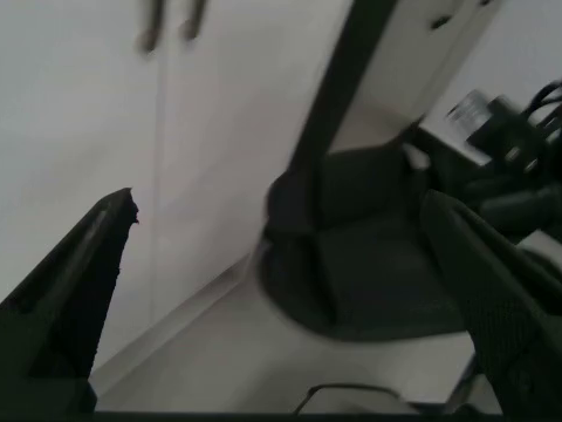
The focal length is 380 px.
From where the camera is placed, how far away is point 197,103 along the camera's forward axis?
0.28 m

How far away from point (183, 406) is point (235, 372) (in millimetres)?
114

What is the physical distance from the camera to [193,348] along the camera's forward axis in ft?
2.33

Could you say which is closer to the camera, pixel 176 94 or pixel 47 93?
pixel 47 93

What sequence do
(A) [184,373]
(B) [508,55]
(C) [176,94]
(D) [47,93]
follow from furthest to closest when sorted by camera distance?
(B) [508,55], (A) [184,373], (C) [176,94], (D) [47,93]

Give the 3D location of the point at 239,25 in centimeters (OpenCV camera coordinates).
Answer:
(-3.2, -14.2, 28.8)

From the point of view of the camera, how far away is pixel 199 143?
30.5 cm

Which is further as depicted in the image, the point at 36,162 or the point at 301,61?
the point at 301,61

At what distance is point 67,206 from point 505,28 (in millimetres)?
1241

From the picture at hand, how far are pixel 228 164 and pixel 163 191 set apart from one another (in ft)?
0.27

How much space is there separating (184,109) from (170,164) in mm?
43

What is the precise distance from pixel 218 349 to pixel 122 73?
2.055 feet

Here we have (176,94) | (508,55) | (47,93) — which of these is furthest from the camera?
(508,55)

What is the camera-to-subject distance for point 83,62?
19.1 centimetres

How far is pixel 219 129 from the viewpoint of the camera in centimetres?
32.0

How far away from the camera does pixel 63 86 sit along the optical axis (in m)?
0.19

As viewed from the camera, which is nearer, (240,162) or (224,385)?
(240,162)

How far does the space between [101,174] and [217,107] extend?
0.11 meters

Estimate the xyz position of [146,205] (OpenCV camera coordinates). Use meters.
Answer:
(-0.104, -0.004, 0.286)

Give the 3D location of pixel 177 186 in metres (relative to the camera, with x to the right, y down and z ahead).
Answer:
(-0.086, -0.020, 0.306)

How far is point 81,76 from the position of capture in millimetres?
193

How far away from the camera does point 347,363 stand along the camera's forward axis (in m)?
0.78

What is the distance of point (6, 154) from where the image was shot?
0.18 m
